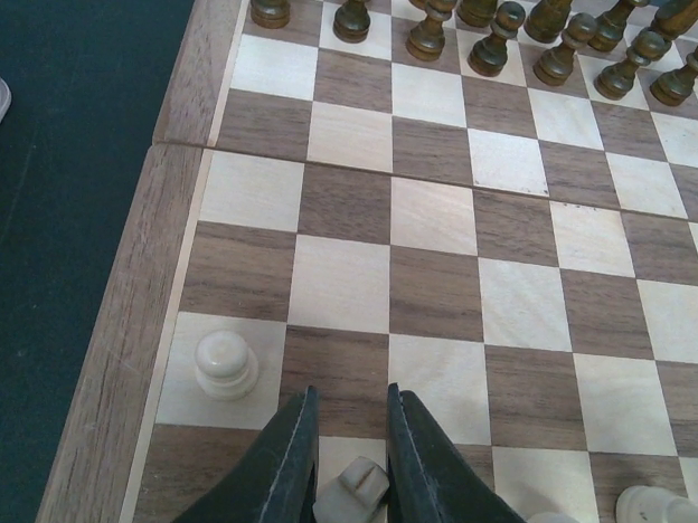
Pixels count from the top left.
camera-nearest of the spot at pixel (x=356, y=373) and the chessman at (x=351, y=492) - the chessman at (x=351, y=492)
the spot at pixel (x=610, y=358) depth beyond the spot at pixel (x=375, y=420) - 2.1 centimetres
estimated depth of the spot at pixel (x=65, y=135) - 16.8 centimetres
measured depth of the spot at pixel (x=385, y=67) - 17.9 centimetres
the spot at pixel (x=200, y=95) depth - 15.6 centimetres
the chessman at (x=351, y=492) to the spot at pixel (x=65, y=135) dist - 16.8 centimetres
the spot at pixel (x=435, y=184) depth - 15.7 centimetres
